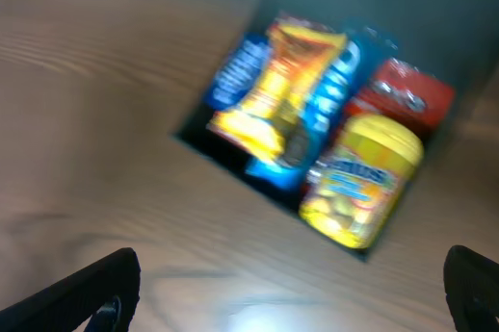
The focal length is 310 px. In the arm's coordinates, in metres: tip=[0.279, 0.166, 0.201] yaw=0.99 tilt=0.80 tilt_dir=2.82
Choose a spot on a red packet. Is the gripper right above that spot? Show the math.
Red packet: pixel (404, 94)
Where the gripper would land: (343, 268)
Gap right in the image ≈ 0.065 m
Gap up in the image ≈ 0.153 m
Image right, in the arm's axes = (cos(yaw), sin(yaw)) = (cos(0.99), sin(0.99)) = (0.549, 0.836)
Image up, in the arm's axes = (-sin(yaw), cos(yaw)) = (-0.836, 0.549)
Move = gap right × image right + gap up × image up = 0.065 × (0.549, 0.836) + 0.153 × (-0.836, 0.549) = (-0.092, 0.138) m
Goal = tip + move = (0.279, 0.166) + (-0.092, 0.138) = (0.187, 0.304) m
Distance to move = √((-0.092)² + 0.138²) = 0.166 m
Lined up (within 0.02 m)? 0.166 ≥ 0.02, so no
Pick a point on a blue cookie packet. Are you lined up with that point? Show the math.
Blue cookie packet: pixel (237, 76)
Where the gripper would land: (343, 268)
Gap right in the image ≈ -0.079 m
Gap up in the image ≈ 0.160 m
Image right, in the arm's axes = (cos(yaw), sin(yaw)) = (cos(0.99), sin(0.99)) = (0.549, 0.836)
Image up, in the arm's axes = (-sin(yaw), cos(yaw)) = (-0.836, 0.549)
Move = gap right × image right + gap up × image up = -0.079 × (0.549, 0.836) + 0.160 × (-0.836, 0.549) = (-0.177, 0.022) m
Goal = tip + move = (0.279, 0.166) + (-0.177, 0.022) = (0.102, 0.188) m
Distance to move = √((-0.177)² + 0.022²) = 0.178 m
Lined up (within 0.02 m)? 0.178 ≥ 0.02, so no
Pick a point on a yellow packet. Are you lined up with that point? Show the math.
Yellow packet: pixel (305, 47)
Where the gripper would land: (343, 268)
Gap right in the image ≈ -0.019 m
Gap up in the image ≈ 0.190 m
Image right, in the arm's axes = (cos(yaw), sin(yaw)) = (cos(0.99), sin(0.99)) = (0.549, 0.836)
Image up, in the arm's axes = (-sin(yaw), cos(yaw)) = (-0.836, 0.549)
Move = gap right × image right + gap up × image up = -0.019 × (0.549, 0.836) + 0.190 × (-0.836, 0.549) = (-0.169, 0.088) m
Goal = tip + move = (0.279, 0.166) + (-0.169, 0.088) = (0.110, 0.254) m
Distance to move = √((-0.169)² + 0.088²) = 0.191 m
Lined up (within 0.02 m)? 0.191 ≥ 0.02, so no
